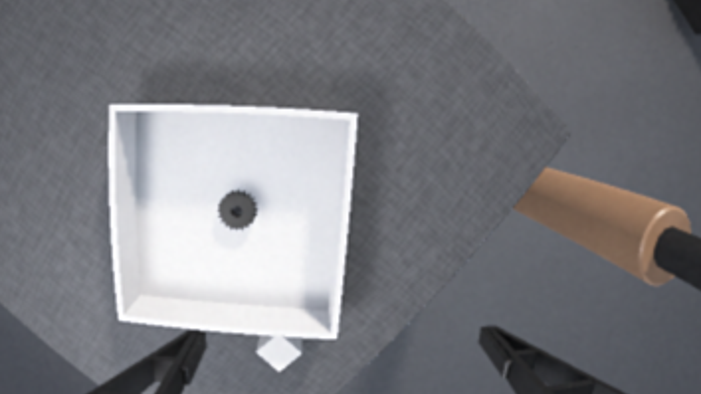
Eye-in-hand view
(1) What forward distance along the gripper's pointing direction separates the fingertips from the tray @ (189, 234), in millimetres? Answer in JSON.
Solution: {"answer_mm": 231}
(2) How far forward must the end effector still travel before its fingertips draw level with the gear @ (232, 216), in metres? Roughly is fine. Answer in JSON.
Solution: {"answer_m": 0.22}
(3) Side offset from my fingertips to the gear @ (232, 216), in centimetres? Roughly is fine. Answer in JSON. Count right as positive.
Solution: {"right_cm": -7}
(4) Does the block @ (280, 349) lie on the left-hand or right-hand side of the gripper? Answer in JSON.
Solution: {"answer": "left"}
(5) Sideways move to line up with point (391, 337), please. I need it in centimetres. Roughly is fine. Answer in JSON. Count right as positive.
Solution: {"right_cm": 6}
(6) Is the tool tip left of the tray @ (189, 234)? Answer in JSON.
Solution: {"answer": false}
